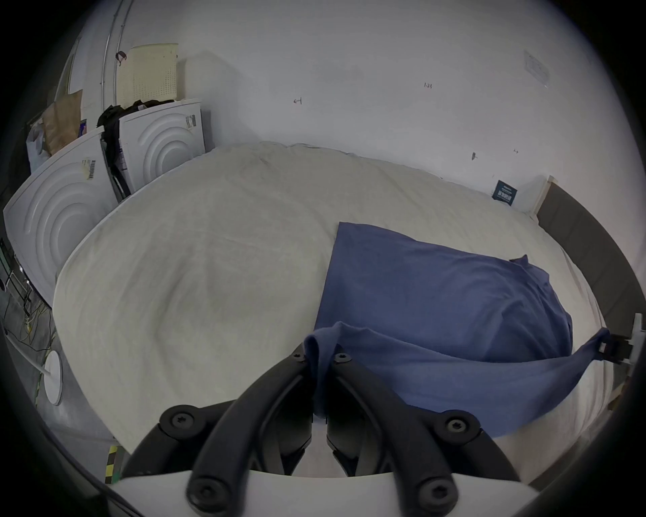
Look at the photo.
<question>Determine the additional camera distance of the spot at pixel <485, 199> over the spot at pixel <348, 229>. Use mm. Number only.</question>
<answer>353</answer>
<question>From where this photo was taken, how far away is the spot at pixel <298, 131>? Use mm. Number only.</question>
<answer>902</answer>
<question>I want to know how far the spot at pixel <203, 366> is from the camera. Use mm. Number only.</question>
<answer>163</answer>
